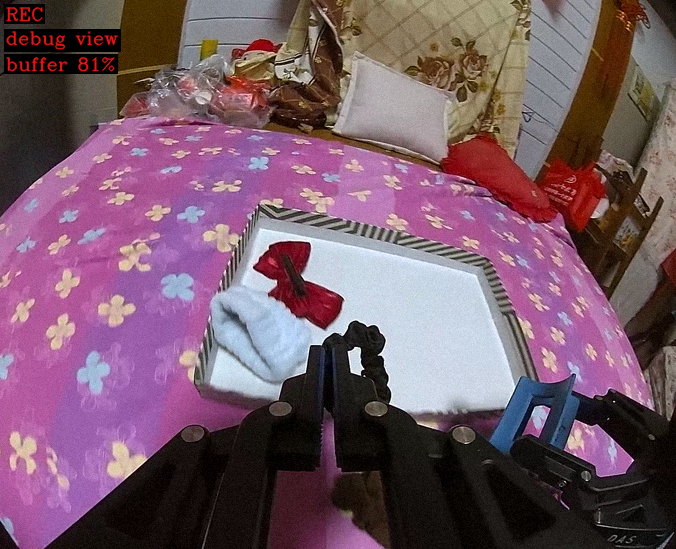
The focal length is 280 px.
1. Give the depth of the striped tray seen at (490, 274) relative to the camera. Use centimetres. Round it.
36 centimeters
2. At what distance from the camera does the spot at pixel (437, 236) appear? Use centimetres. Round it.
45 centimeters
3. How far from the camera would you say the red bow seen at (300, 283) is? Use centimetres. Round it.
27 centimeters
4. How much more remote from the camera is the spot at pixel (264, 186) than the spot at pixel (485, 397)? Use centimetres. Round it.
18 centimeters
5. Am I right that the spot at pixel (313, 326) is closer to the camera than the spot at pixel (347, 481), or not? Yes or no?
No
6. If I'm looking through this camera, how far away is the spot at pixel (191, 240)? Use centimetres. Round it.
30 centimeters
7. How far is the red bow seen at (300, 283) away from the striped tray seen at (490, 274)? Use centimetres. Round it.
27 centimeters
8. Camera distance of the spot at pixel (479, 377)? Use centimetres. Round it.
27 centimeters
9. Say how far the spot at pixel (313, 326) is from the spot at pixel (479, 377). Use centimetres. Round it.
19 centimeters
